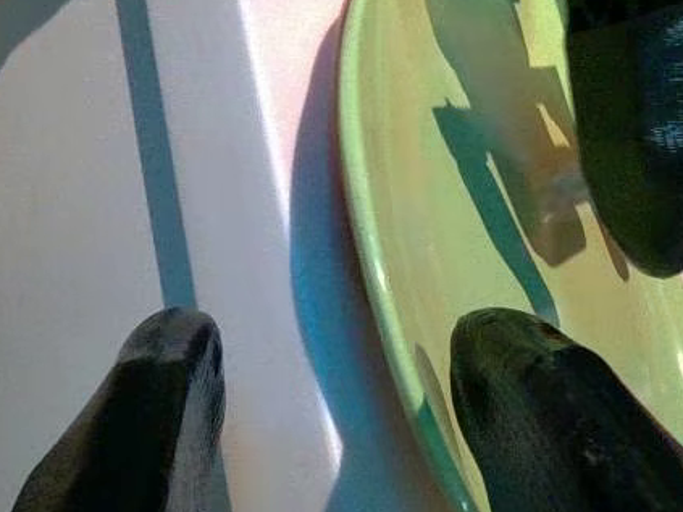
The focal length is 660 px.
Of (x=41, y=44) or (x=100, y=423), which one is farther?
(x=41, y=44)

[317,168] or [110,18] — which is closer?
[317,168]

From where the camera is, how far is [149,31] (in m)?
0.175

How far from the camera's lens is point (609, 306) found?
0.232 meters

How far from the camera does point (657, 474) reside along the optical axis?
0.064 metres

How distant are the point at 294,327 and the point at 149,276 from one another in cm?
7.2

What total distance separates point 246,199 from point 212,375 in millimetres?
46

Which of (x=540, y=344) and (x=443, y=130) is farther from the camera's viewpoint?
(x=443, y=130)

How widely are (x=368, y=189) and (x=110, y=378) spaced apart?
0.064m

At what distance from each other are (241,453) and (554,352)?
0.072 metres

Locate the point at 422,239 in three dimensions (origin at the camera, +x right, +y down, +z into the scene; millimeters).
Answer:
(19, -4, 157)

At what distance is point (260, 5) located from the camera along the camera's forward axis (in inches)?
5.91

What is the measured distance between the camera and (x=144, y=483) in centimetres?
6.2

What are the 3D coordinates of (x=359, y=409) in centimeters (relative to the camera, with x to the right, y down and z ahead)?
(0.3, 2.9, 12.4)

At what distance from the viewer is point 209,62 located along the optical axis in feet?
0.493

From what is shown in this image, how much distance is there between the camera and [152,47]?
0.175 metres

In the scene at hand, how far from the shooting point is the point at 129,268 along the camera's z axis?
0.189 meters

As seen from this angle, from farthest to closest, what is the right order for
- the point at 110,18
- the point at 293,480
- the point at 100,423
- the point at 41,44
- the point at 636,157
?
the point at 41,44 → the point at 110,18 → the point at 636,157 → the point at 293,480 → the point at 100,423

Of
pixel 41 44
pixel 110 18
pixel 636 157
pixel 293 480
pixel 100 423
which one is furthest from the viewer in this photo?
pixel 41 44

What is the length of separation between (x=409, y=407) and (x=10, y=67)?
245 mm

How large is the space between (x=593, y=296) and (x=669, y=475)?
6.72 inches

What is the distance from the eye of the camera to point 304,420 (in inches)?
4.70

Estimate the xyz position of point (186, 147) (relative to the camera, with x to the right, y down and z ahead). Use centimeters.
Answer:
(-3.7, -2.5, 15.2)
